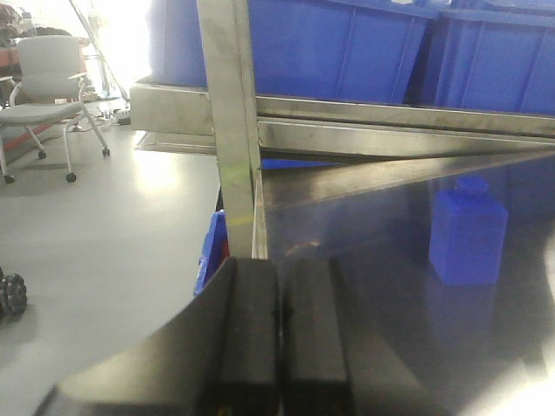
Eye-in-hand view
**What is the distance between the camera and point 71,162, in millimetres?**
I'd estimate 2726 mm.

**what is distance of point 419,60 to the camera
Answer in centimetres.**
Maybe 74.6 cm.

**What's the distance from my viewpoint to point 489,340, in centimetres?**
The camera is 31.8 cm from point 489,340.

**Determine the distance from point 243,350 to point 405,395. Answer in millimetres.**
~28 mm

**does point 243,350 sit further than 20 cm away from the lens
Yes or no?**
No

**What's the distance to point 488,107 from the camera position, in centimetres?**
It's roughly 70.7 cm from the lens.

